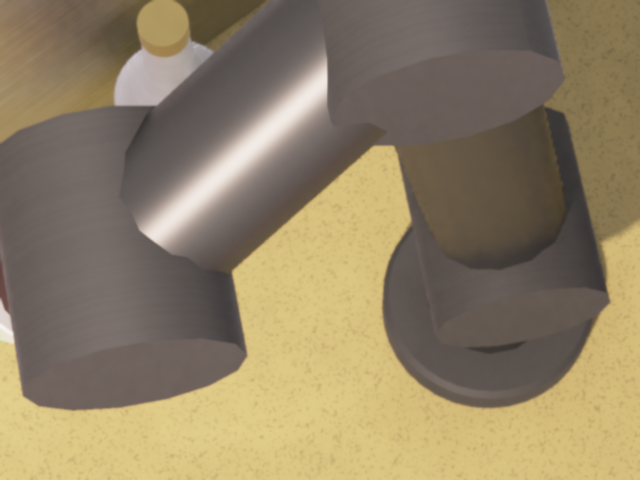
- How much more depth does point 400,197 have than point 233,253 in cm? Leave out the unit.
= 54.6
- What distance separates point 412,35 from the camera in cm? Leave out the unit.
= 107.4
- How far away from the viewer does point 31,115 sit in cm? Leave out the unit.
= 163.4
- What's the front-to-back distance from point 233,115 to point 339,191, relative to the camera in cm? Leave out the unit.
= 58.1
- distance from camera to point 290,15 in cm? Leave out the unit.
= 112.4
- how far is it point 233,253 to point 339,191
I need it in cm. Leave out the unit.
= 55.2
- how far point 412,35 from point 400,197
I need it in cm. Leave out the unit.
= 63.7
